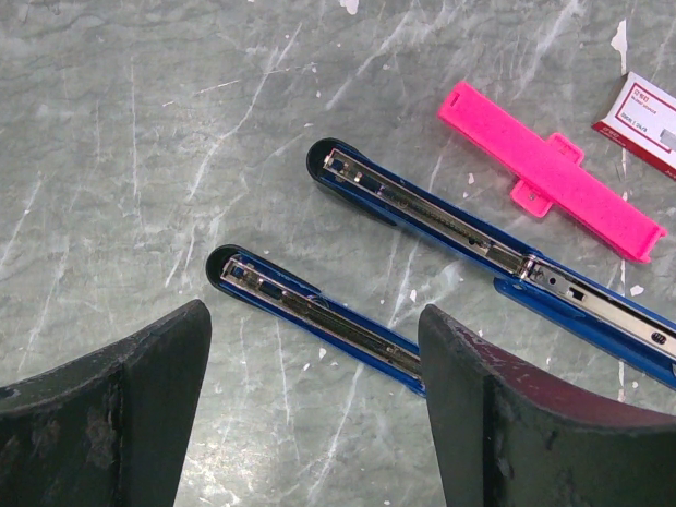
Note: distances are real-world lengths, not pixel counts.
How far off is the spot at pixel (275, 372) from the spot at pixel (575, 24)? Reply in plain English.
Answer: The distance is about 29.5 cm.
What is the depth value of the spot at pixel (269, 219)? Reply in plain English.
Answer: Looks like 29.4 cm.
Estimate the real-world distance between the spot at pixel (229, 101) and the spot at pixel (504, 79). Reply in plain English.
Answer: Approximately 17.6 cm.
